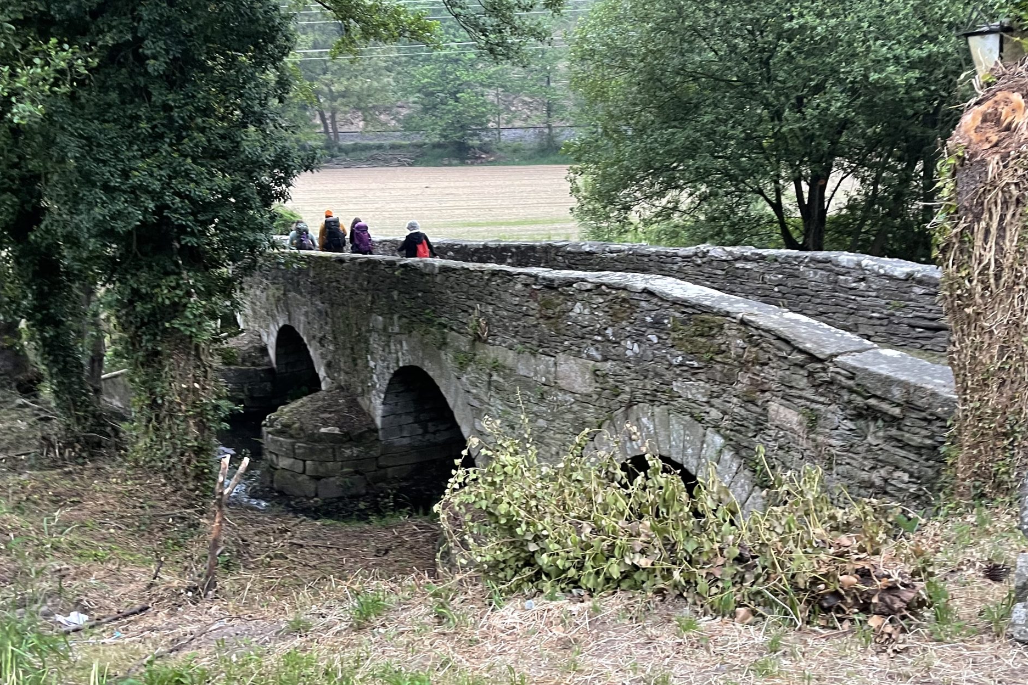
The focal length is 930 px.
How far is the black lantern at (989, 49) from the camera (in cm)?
454.7
